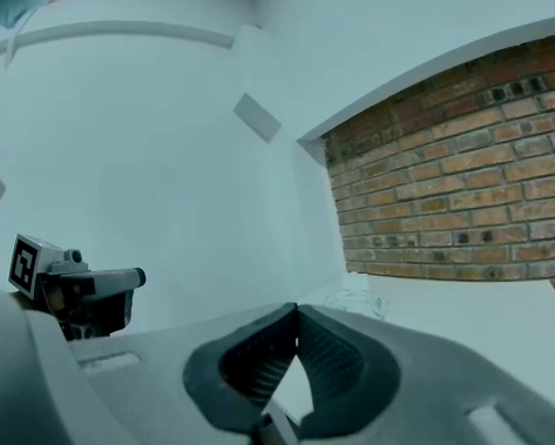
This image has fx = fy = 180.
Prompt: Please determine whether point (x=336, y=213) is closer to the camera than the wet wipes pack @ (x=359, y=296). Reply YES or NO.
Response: NO

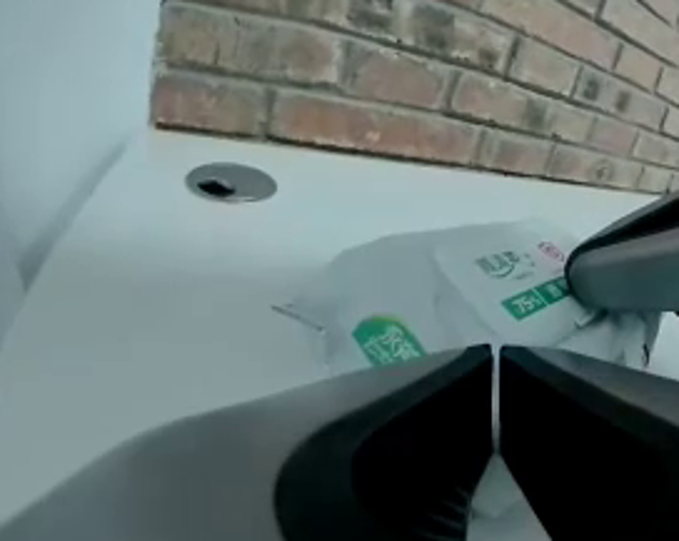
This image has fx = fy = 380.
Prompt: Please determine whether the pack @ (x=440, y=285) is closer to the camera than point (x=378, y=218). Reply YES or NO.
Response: YES

